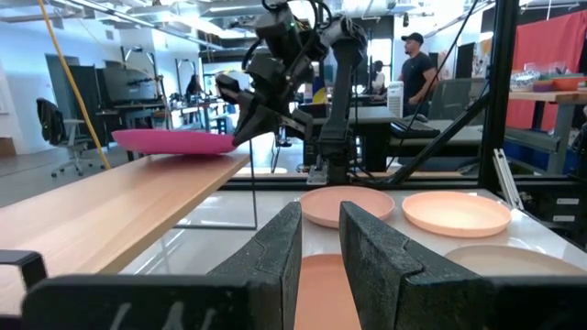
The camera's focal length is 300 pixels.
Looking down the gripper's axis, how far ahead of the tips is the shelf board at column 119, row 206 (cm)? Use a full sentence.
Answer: Moving straight along its axis, the tool tip reaches the level of the shelf board at column 119, row 206 after 17.2 centimetres.
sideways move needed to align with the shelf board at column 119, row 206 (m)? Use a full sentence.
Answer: Lining my fingers up with the shelf board at column 119, row 206 takes a sideways move of 0.190 metres to the left.
